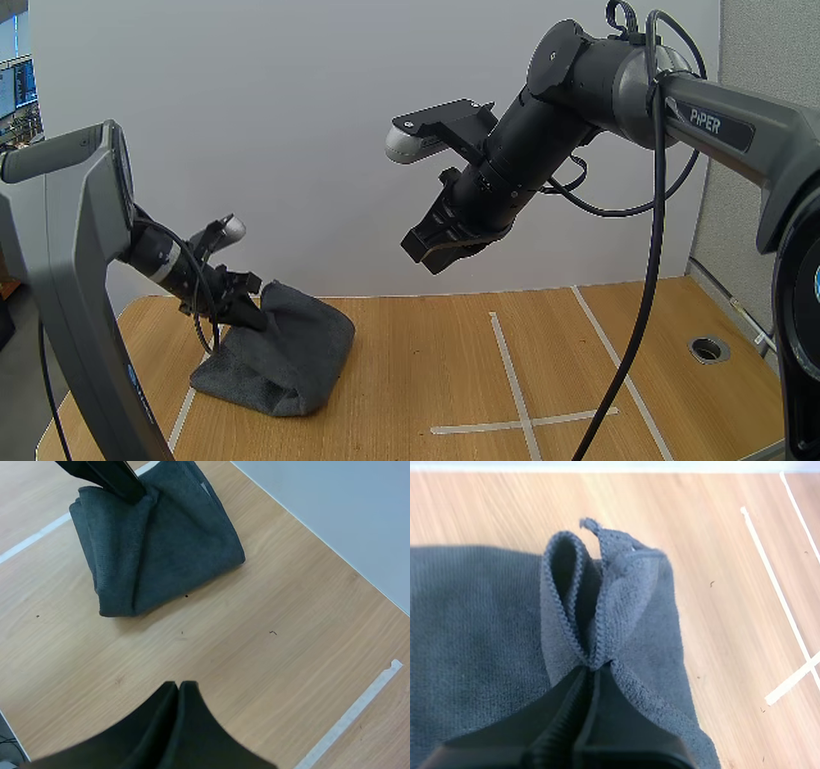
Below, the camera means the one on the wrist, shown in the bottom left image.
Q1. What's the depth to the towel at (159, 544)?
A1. 37.8 centimetres

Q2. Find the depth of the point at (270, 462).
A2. 44.9 centimetres

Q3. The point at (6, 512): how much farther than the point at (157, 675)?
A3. 7.8 centimetres

